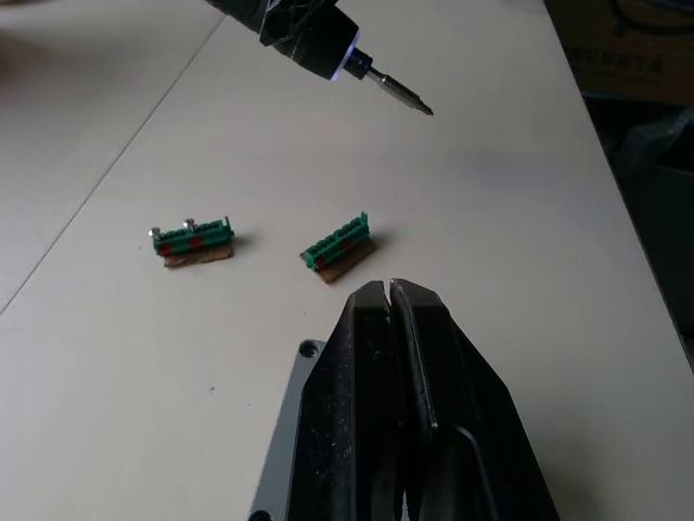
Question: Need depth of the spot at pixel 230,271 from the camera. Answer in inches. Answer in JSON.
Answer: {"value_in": 10.5}

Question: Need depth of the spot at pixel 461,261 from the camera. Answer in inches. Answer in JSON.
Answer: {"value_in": 10.7}

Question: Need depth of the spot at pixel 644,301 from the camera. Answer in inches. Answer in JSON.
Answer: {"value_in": 9.9}

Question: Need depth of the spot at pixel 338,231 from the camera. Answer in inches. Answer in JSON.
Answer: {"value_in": 10.4}

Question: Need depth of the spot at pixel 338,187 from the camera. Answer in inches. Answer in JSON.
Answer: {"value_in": 12.4}

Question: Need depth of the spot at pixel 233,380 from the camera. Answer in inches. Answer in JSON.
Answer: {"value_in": 8.8}

